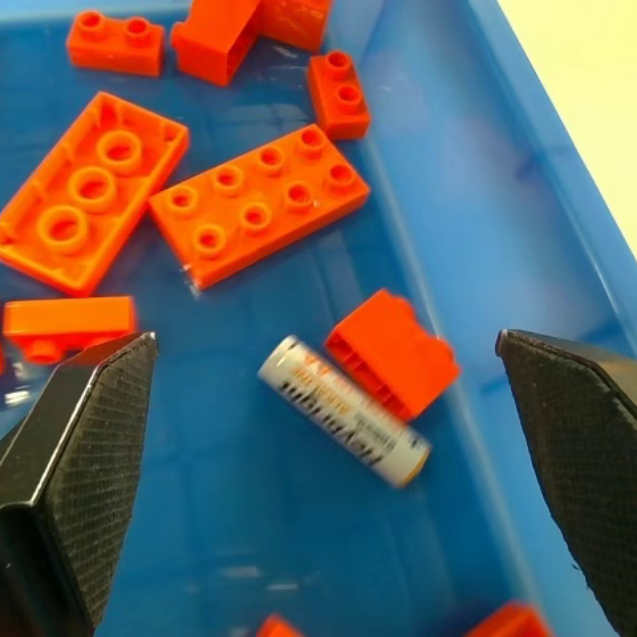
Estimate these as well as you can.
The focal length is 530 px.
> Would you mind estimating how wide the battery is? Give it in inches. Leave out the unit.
0.6
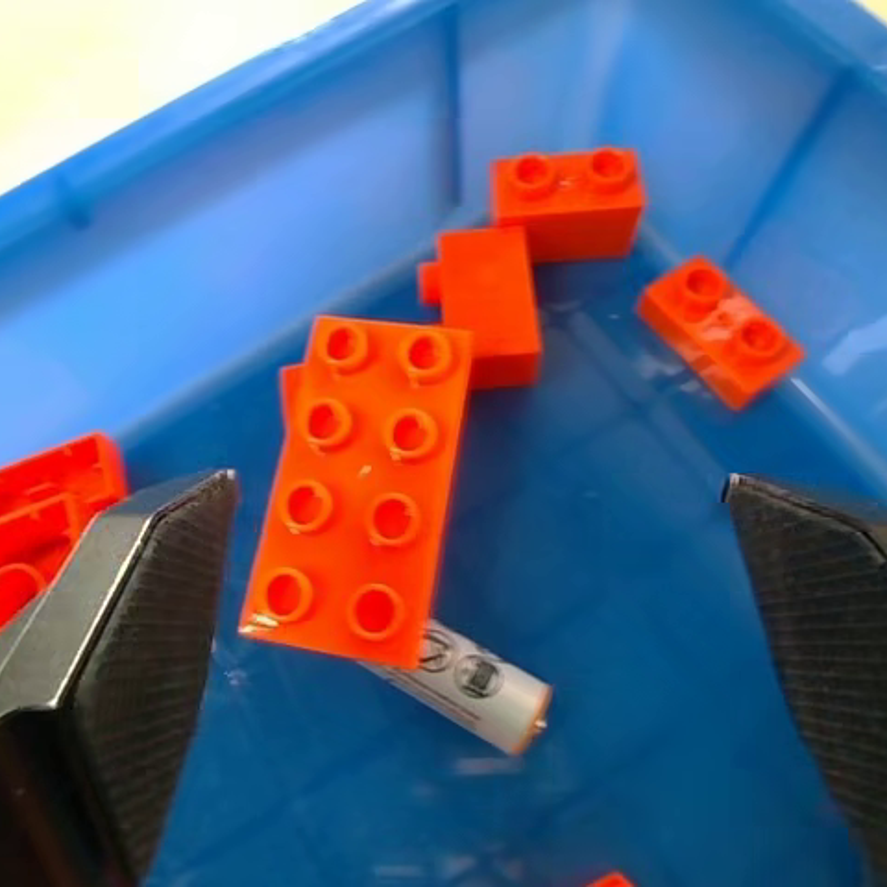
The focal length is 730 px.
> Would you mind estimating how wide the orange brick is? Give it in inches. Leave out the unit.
1.2
